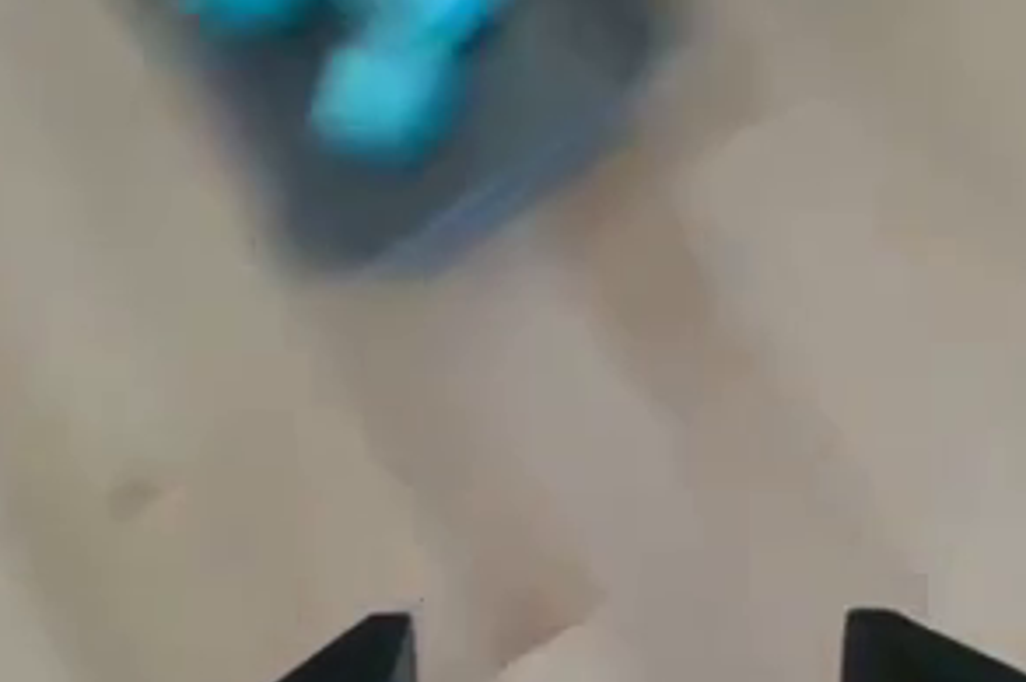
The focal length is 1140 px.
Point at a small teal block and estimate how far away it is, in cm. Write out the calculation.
Location: (383, 106)
Edges: (324, 76), (451, 118)
Size in the image = √((451 - 324)² + (118 - 76)²) = 134 px
Real size ≈ 4.5 cm
Depth = focal length · real size / size in the image = 1140 · 4.5 / 134 = 38.3 cm
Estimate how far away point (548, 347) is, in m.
0.41
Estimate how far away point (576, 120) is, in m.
0.41
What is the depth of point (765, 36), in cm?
39.8
